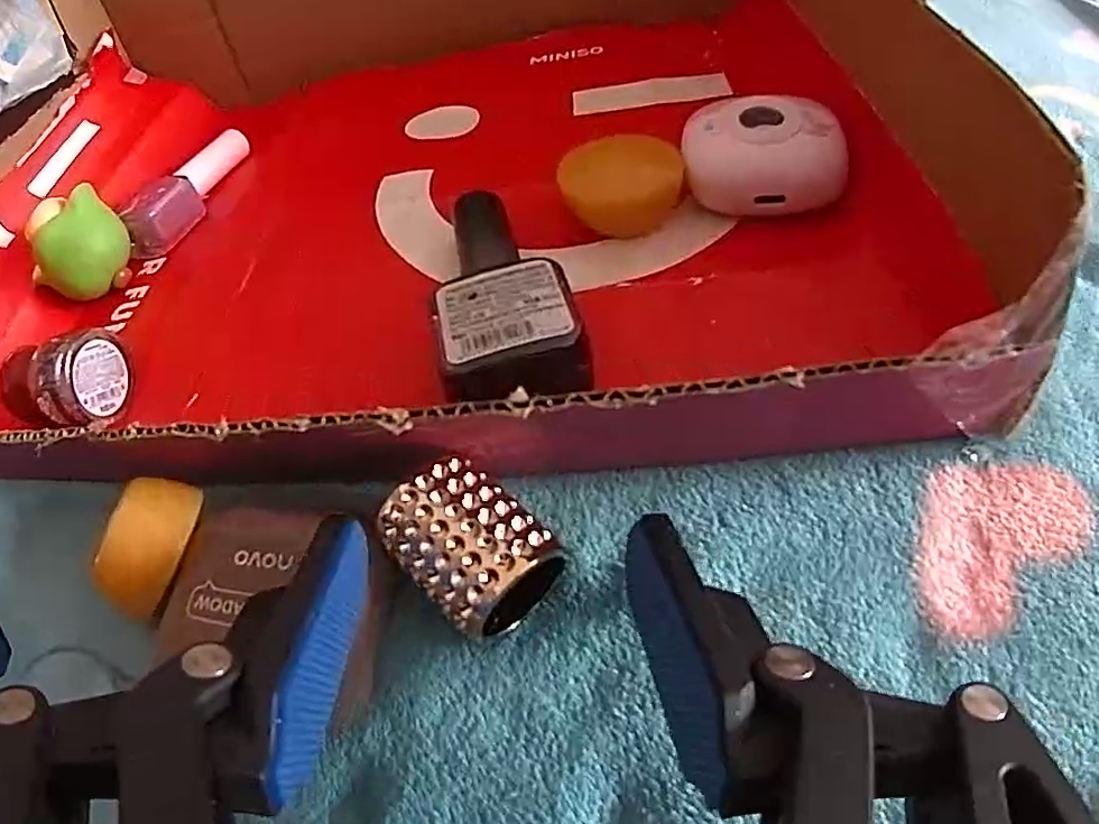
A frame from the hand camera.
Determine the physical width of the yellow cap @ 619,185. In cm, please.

4 cm

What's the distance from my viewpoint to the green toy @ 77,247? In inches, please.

9 in

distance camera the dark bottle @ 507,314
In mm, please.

155 mm

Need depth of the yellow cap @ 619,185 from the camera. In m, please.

0.19 m

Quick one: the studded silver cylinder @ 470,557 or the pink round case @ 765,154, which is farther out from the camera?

The pink round case

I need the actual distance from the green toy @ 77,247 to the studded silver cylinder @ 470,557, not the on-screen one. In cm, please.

21 cm

